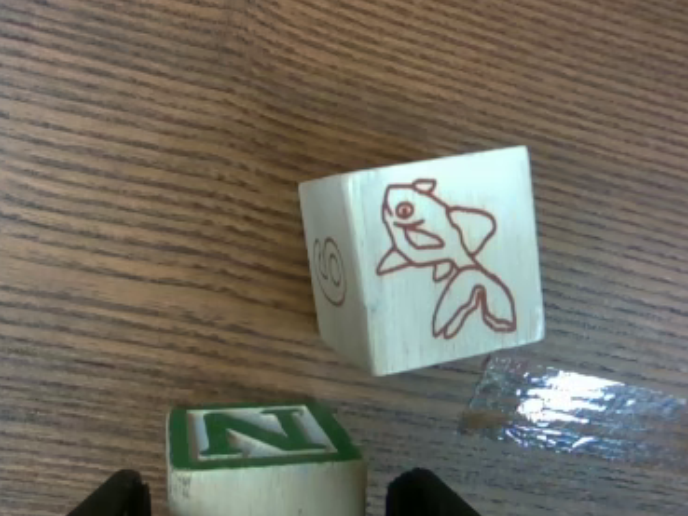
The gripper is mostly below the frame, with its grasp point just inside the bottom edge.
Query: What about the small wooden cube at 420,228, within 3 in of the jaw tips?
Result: Yes
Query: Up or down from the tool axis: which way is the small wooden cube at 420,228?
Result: Up
